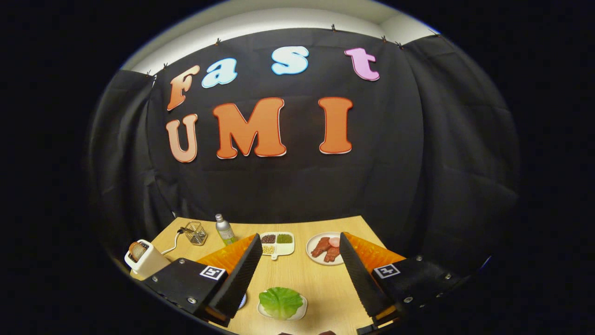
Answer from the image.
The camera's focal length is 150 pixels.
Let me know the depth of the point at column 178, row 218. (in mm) 711 millimetres
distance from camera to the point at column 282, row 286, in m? 0.339 metres
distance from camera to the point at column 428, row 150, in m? 0.561 metres
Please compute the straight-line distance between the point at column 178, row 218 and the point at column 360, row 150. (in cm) 116.5 centimetres
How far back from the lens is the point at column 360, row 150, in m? 0.638 metres
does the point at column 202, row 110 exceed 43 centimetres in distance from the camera Yes
